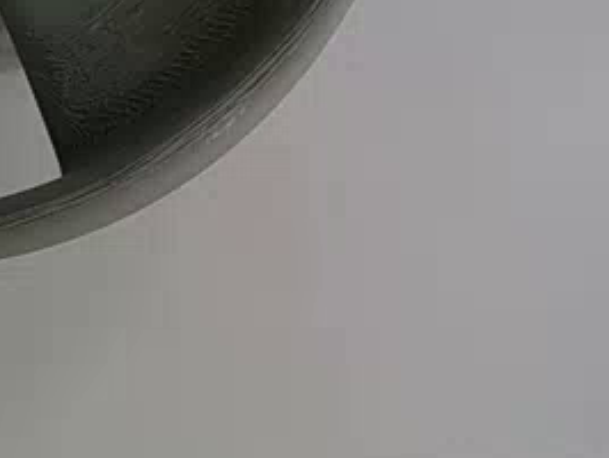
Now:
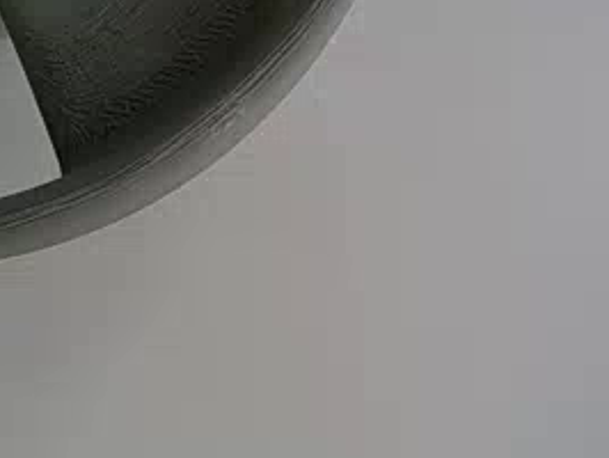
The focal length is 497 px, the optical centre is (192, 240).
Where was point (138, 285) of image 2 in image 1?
[126, 287]
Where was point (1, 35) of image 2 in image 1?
[9, 63]
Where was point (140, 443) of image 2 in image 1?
[126, 422]
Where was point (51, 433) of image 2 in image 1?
[50, 413]
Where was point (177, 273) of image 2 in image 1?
[159, 278]
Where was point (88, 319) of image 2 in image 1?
[82, 316]
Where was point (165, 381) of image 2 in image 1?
[148, 370]
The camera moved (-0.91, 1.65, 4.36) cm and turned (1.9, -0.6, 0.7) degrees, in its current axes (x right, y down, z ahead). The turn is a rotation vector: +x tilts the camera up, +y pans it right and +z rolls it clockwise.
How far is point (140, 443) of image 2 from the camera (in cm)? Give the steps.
In image 1: (126, 422)
Lens distortion: small
Corrected for the turn = (126, 422) rotated by (-1.9, 0.6, -0.7) degrees = (133, 441)
Shift in x = 133 - 140 = -7 px, too small to triangulate
Estimated depth ≈ 27.1 cm
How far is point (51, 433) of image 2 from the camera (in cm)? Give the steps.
In image 1: (50, 413)
Lens distortion: small
Corrected for the turn = (50, 413) rotated by (-1.9, 0.6, -0.7) degrees = (56, 433)
Shift in x = 56 - 51 = 5 px, too small to triangulate
Estimated depth ≈ 26.8 cm
